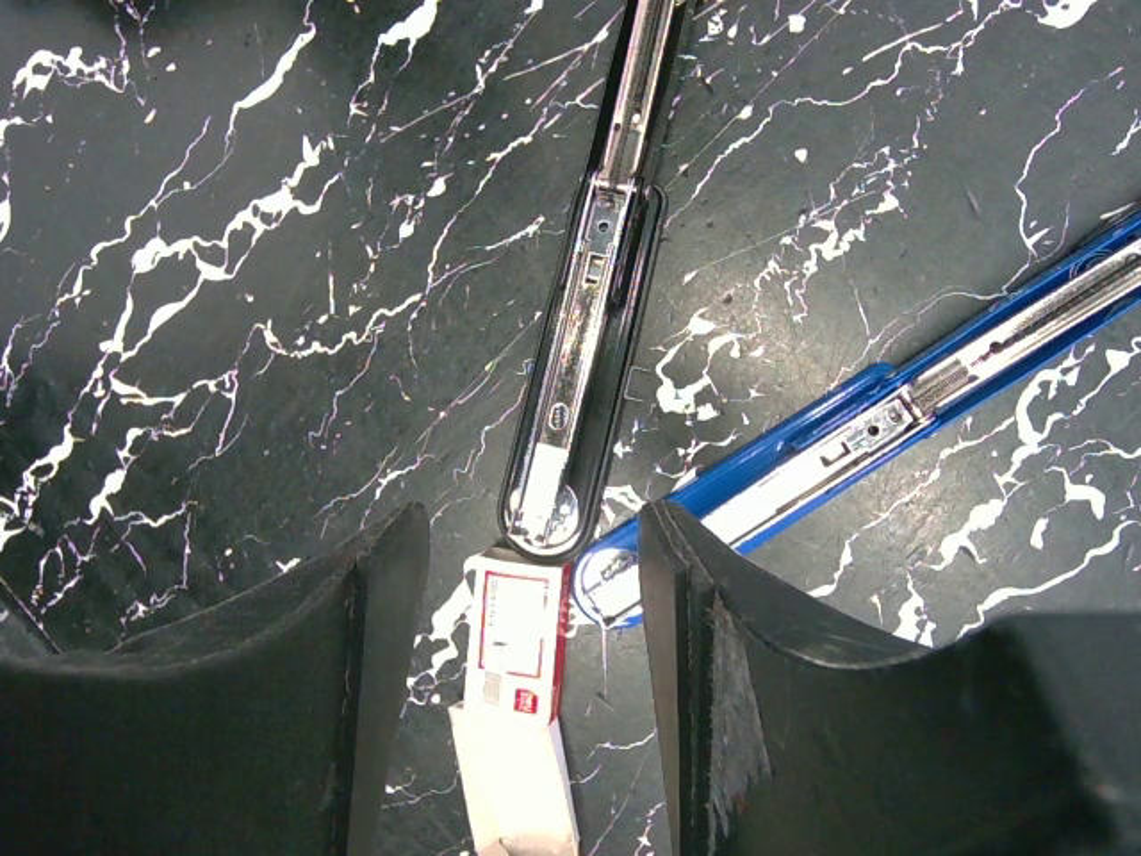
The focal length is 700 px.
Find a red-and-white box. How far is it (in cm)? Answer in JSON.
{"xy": [521, 607], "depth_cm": 28.4}
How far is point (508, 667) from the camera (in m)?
0.288
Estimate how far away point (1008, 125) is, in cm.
25.0
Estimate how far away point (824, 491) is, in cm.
24.7
